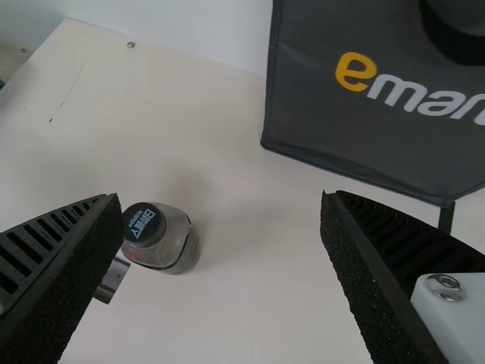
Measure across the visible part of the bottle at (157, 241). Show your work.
Physical span ≈ 6.6 cm
Opposite edges: (150, 269), (167, 205)
Span in pixels = √((167 − 150)² + (269 − 205)²) = 66 px
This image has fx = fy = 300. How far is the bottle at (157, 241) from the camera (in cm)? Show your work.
Depth = focal length × physical span ÷ span in pixels = 300 × 6.6 ÷ 66 = 30.0 cm
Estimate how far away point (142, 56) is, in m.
0.558
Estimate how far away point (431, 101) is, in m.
0.263
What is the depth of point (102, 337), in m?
0.376
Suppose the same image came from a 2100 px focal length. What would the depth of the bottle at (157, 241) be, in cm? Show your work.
Depth = focal length × physical span ÷ span in pixels = 2100 × 6.6 ÷ 66 = 210.0 cm
